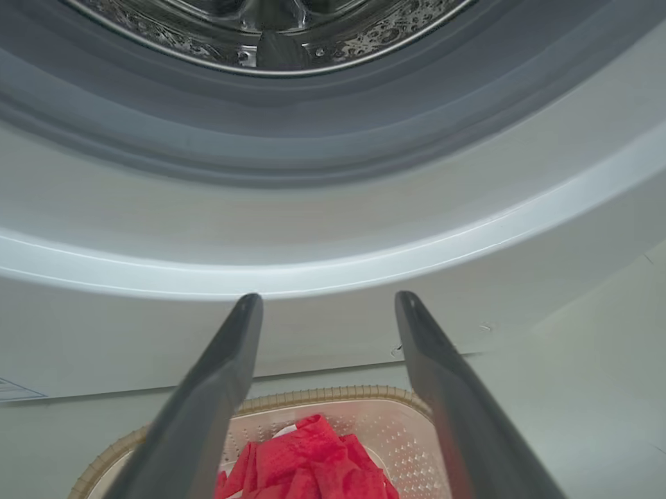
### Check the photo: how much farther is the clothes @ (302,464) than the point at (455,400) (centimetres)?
18.3cm

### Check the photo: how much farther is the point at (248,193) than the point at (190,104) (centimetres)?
2.4cm

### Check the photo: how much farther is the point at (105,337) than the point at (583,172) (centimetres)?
4.1cm

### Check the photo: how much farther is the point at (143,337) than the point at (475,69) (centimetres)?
9.7cm

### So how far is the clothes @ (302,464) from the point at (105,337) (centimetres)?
16.4cm

